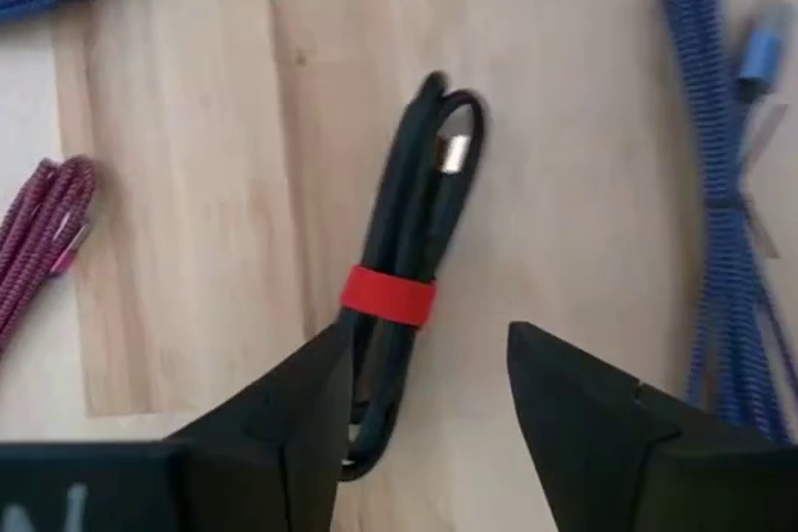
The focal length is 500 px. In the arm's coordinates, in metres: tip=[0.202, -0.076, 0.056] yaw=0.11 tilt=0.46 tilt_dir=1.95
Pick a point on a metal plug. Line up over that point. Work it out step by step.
Metal plug: at (457, 150)
Spot straight below the gripper: (443, 333)
Gap right in the picture ~ 0.006 m
Gap up in the picture ~ 0.061 m
Picture right, in the arm's axes = (cos(yaw), sin(yaw)) = (cos(0.11), sin(0.11)) = (0.994, 0.110)
Picture up, in the arm's axes = (-sin(yaw), cos(yaw)) = (-0.110, 0.994)
Move = gap right * picture right + gap up * picture up = 0.006 * (0.994, 0.110) + 0.061 * (-0.110, 0.994) = (-0.001, 0.061) m
Target = tip + move = (0.202, -0.076) + (-0.001, 0.061) = (0.201, -0.015) m
Length of the move = sqrt((-0.001)**2 + 0.061**2) = 0.061 m
Lined up already (within 0.02 m)? 0.061 >= 0.02, so no
